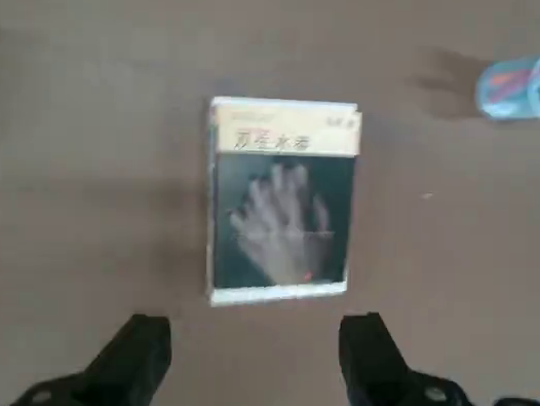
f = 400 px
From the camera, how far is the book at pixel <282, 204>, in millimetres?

467 mm

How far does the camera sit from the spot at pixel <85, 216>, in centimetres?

46 cm

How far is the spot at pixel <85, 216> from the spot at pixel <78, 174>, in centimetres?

5 cm

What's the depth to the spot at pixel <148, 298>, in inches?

19 in

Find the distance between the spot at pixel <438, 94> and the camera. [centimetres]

55 cm

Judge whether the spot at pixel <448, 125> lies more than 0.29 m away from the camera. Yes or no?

Yes

